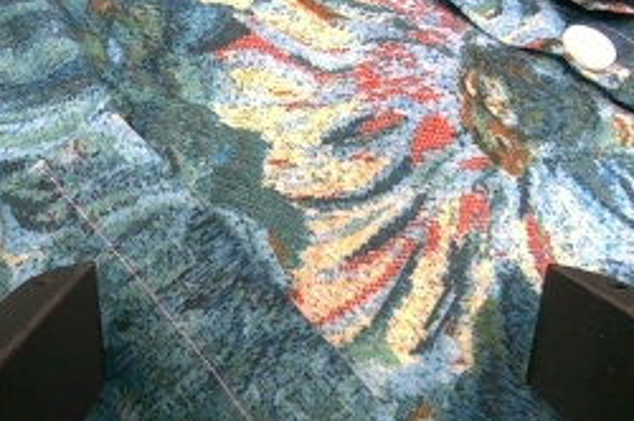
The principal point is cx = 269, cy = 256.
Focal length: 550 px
<question>Determine the 3D coordinates of the white button in the camera frame, defined as x right, y down, z forward, and express them in millimeters.</question>
<answer>(73, -48, 126)</answer>
